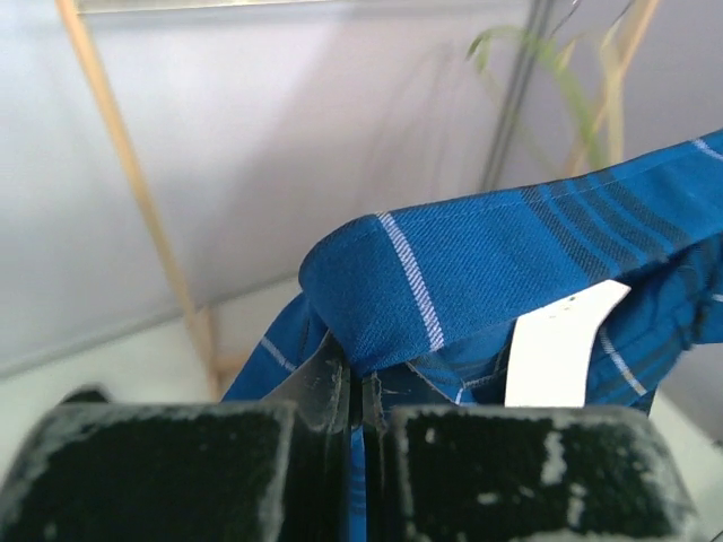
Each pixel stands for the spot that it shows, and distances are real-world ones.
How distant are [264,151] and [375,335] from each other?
0.667m

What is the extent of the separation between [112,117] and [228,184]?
12.55 inches

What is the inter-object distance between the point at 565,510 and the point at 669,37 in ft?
2.622

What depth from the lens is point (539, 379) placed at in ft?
0.675

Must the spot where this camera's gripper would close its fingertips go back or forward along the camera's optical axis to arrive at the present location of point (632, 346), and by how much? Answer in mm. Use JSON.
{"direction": "forward", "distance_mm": 65}

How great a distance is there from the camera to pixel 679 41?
23.85 inches

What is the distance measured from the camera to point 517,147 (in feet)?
3.069

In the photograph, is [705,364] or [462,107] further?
[462,107]

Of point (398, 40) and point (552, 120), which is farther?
point (552, 120)

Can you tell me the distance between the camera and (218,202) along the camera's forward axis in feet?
2.409

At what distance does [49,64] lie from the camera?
0.500 metres

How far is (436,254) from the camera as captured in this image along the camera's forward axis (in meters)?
0.110

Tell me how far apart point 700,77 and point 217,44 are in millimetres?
655

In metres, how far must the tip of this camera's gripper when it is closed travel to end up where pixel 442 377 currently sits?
0.059

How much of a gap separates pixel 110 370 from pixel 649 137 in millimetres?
961

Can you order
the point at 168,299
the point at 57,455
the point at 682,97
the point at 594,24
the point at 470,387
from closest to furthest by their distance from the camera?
the point at 57,455
the point at 470,387
the point at 682,97
the point at 594,24
the point at 168,299

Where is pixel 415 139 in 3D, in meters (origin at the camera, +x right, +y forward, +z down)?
(0.098, 0.854, -0.257)

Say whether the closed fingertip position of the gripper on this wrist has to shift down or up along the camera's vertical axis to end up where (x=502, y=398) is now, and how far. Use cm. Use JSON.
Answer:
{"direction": "down", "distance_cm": 4.1}

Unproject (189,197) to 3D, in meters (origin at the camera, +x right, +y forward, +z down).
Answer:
(-0.280, 0.699, -0.119)

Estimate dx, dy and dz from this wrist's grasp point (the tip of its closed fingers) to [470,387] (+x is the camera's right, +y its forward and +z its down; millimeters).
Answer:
(51, 55, 36)

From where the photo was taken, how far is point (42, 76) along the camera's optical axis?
504 millimetres

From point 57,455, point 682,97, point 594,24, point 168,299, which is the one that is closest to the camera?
point 57,455

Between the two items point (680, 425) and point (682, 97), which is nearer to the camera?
point (682, 97)

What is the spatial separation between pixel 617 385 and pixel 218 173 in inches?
25.01

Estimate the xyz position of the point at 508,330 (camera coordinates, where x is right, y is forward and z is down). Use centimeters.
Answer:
(6.5, 19.7, 2.6)

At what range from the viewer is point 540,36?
2.590 ft

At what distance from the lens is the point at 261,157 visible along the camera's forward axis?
71.5 centimetres
